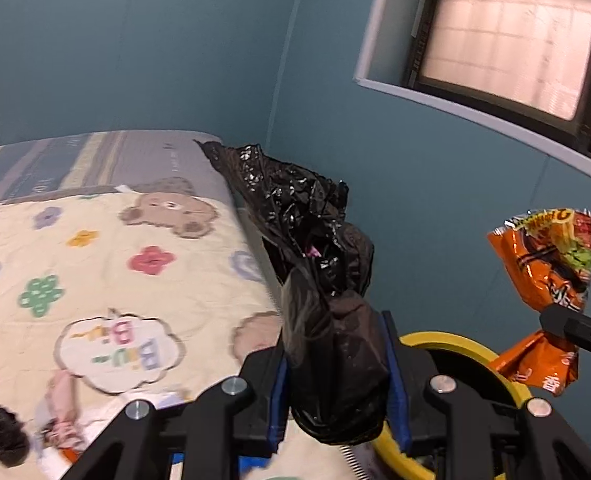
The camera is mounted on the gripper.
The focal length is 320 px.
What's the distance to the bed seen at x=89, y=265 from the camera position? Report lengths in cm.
51.1 cm.
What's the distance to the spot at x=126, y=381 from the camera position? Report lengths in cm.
35.0 cm.
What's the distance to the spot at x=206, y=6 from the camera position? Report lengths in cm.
127.0 cm.
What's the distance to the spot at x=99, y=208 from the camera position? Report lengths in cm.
65.3 cm.
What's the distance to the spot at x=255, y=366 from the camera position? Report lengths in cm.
9.1 cm.
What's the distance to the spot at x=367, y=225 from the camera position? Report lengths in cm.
91.6 cm.
